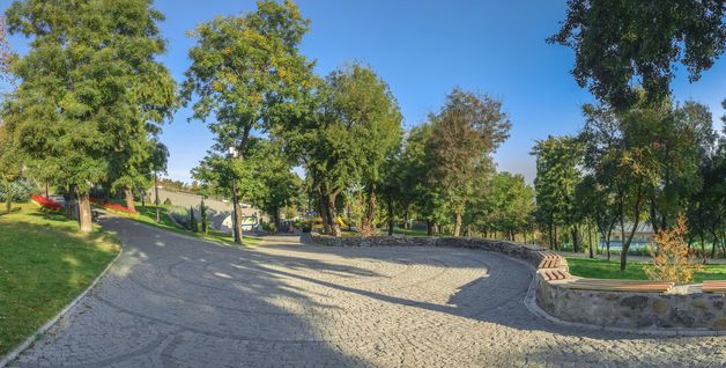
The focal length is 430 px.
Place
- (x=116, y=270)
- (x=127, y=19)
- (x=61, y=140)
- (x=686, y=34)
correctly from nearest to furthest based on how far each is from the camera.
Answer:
(x=686, y=34), (x=116, y=270), (x=61, y=140), (x=127, y=19)

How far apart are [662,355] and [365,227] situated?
25.8m

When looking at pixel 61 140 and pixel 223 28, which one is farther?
pixel 223 28

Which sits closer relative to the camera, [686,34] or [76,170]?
[686,34]

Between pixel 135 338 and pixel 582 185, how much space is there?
690 inches

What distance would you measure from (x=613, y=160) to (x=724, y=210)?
2209 centimetres

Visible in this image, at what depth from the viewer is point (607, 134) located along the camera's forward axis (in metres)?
17.1

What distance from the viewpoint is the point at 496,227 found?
181ft

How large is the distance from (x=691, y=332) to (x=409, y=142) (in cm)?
3216

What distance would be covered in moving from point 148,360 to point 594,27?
1037 centimetres

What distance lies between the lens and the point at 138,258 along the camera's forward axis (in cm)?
1751

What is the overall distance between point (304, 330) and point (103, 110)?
1814 cm

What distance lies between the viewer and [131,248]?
20.2 metres

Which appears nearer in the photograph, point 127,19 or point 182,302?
point 182,302

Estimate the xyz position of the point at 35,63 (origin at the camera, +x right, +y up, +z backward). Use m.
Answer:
(-15.61, 5.76, -20.85)

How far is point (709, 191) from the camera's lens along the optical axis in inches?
1167

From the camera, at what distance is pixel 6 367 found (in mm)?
5958

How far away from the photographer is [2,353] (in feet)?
20.5

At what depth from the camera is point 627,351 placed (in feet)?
20.1

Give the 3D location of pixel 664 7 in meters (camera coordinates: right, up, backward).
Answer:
(5.30, 3.10, -7.44)

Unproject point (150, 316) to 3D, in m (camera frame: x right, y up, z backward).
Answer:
(-4.48, -2.80, -9.17)

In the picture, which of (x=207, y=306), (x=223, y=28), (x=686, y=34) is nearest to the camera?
(x=686, y=34)

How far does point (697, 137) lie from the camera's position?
20.5 metres
